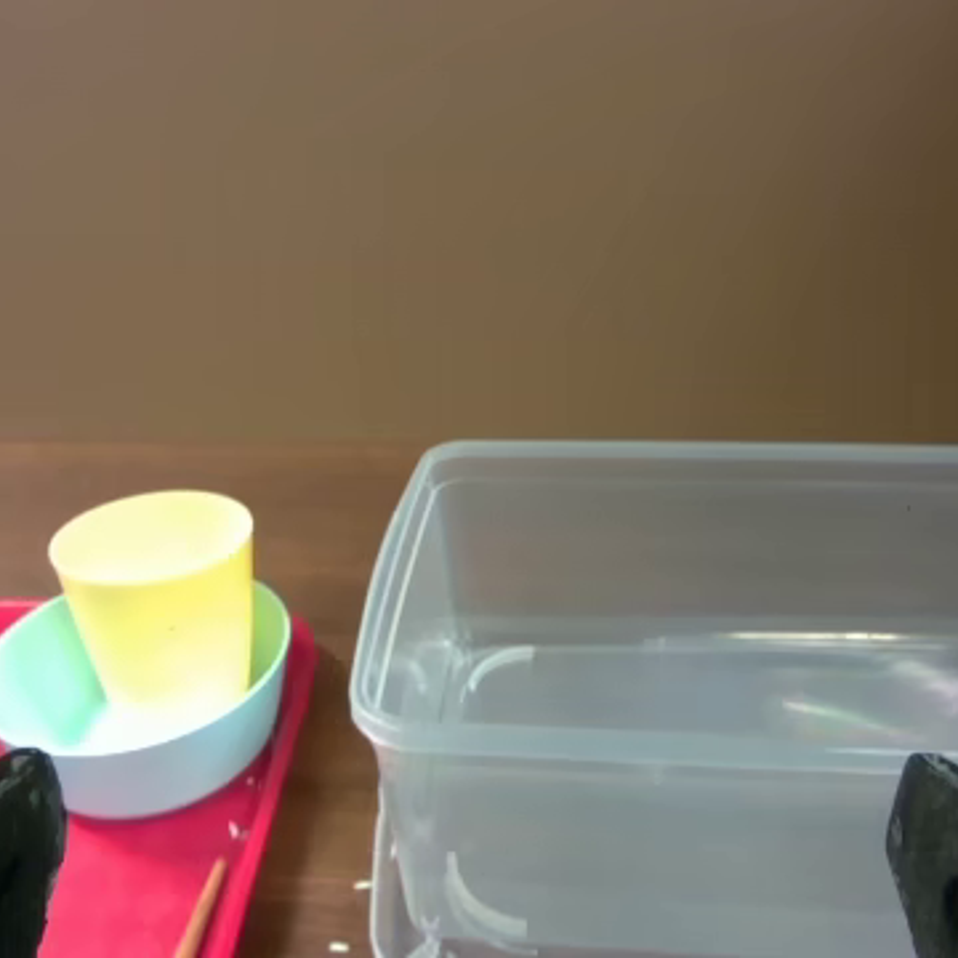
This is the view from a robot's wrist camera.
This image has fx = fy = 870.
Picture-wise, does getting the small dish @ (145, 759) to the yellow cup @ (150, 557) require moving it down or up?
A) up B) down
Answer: A
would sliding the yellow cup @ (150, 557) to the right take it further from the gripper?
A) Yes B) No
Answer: B
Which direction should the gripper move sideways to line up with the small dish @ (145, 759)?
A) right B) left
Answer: B
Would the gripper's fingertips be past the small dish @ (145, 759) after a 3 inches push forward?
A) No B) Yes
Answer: A
